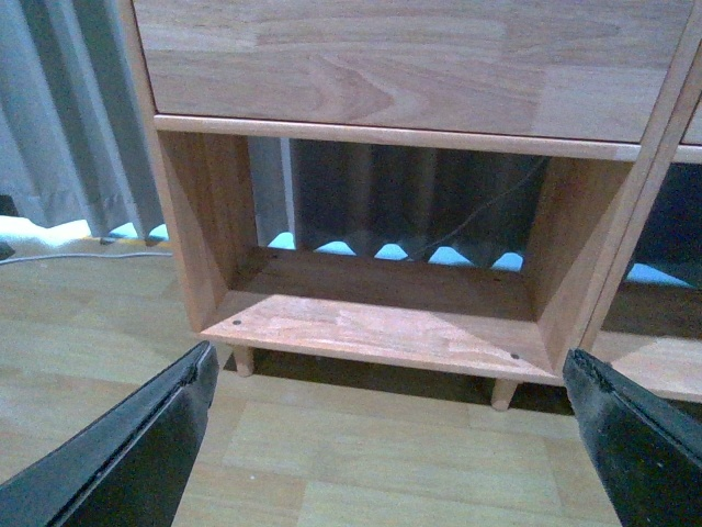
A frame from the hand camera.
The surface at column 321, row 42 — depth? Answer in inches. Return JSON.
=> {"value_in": 17.2}
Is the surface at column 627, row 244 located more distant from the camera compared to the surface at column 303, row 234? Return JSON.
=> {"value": false}
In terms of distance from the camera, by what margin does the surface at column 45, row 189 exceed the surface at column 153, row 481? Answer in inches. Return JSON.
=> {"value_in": 39.4}
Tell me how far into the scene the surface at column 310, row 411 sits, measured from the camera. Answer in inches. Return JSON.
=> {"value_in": 29.0}
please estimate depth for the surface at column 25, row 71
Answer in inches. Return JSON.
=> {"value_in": 36.8}
